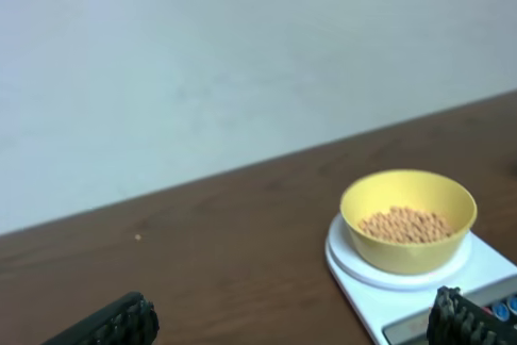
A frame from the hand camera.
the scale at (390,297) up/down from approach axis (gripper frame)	Down: 14.3 cm.
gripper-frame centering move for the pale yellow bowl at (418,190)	Right: 12.9 cm; down: 8.4 cm.
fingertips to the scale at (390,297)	23.0 cm.
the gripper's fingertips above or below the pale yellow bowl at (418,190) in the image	Below.
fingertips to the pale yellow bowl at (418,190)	29.8 cm.
